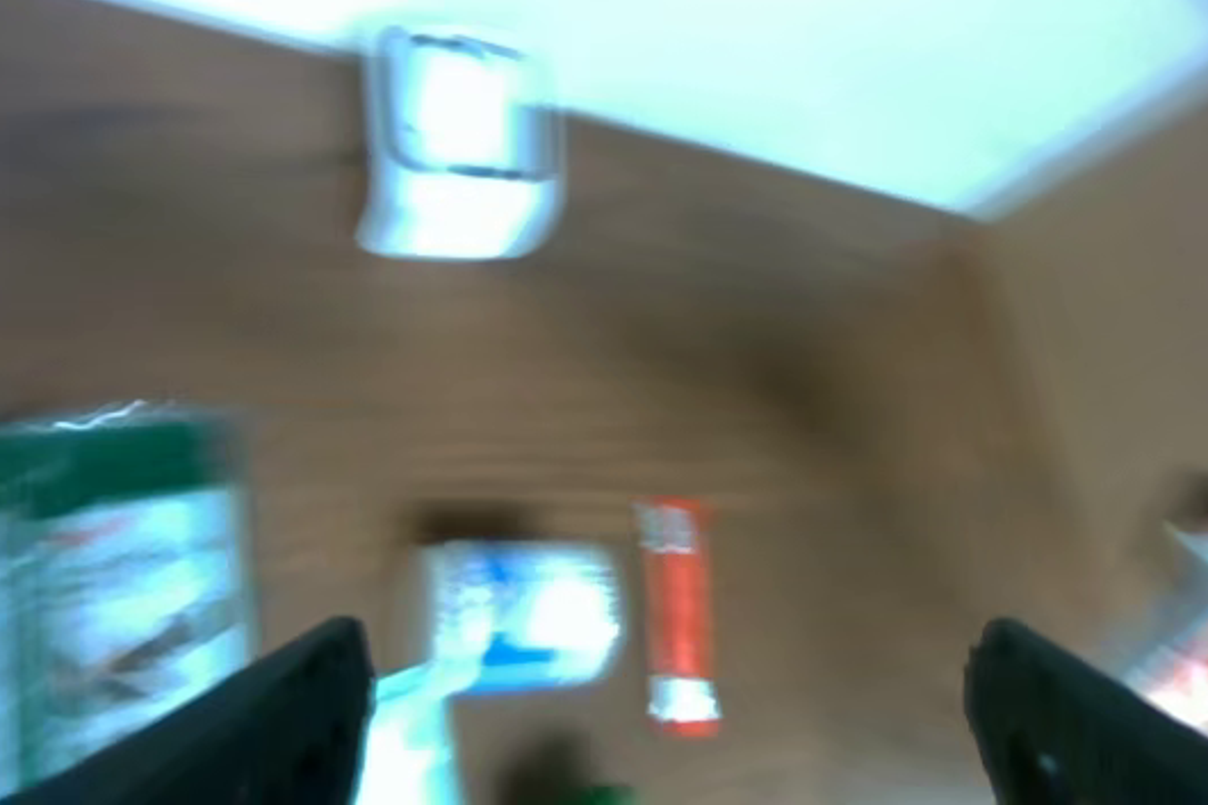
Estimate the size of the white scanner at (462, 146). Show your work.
True size ≈ 13.8 cm
Opposite edges: (460, 259), (466, 34)
Size in the image = sqrt((466 - 460)^2 + (259 - 34)^2) = 225 px
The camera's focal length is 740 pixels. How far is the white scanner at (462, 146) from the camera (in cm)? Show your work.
Distance = focal length * true size / size in the image = 740 * 13.8 / 225 = 45.4 cm
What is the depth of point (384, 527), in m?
0.409
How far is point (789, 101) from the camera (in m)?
0.680
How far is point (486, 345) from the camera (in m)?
0.489
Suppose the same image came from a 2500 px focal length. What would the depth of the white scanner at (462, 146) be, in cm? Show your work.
Distance = focal length * true size / size in the image = 2500 * 13.8 / 225 = 153.3 cm
